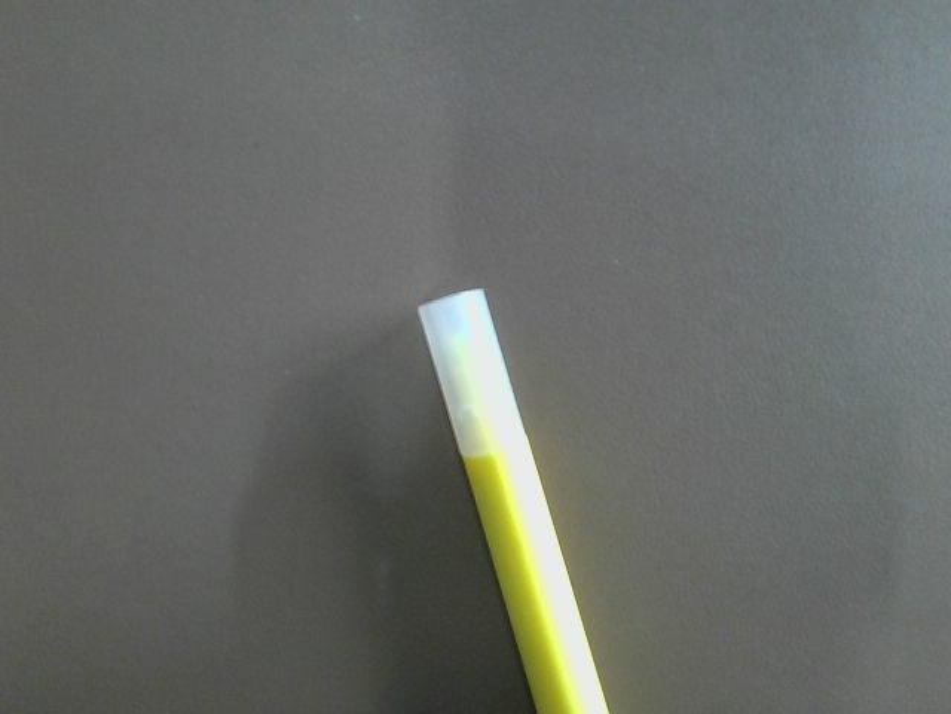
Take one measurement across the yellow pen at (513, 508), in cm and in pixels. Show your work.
Real size ≈ 1.5 cm
Edges: (481, 518), (545, 499)
Size in the image = √((545 - 481)² + (518 - 499)²) = 67 px
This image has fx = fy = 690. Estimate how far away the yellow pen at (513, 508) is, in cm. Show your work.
Depth = focal length · real size / size in the image = 690 · 1.5 / 67 = 15.4 cm
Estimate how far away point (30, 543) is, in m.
0.16
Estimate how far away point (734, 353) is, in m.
0.16
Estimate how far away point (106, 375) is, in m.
0.16
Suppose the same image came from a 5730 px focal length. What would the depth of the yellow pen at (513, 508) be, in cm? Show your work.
Depth = focal length · real size / size in the image = 5730 · 1.5 / 67 = 128.3 cm
